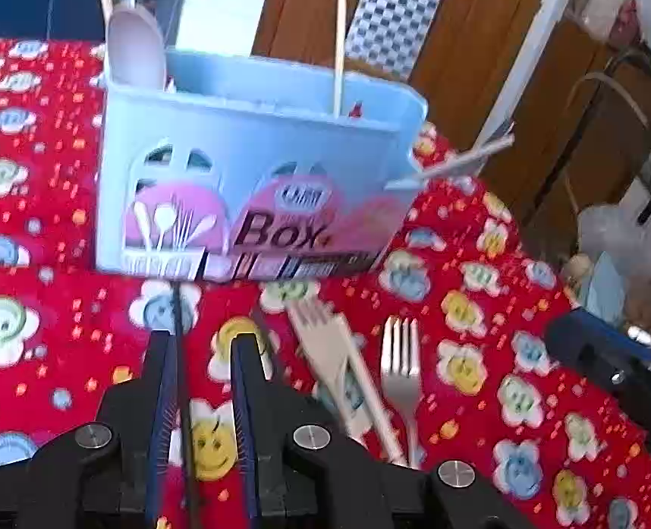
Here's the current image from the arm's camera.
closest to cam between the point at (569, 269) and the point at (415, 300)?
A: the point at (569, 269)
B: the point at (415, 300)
B
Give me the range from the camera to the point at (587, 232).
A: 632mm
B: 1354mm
A
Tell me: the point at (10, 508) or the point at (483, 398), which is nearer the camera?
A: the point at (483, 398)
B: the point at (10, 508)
B
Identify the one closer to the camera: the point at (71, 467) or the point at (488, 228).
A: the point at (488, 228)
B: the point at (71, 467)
B
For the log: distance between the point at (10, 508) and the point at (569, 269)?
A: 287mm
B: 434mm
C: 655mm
C
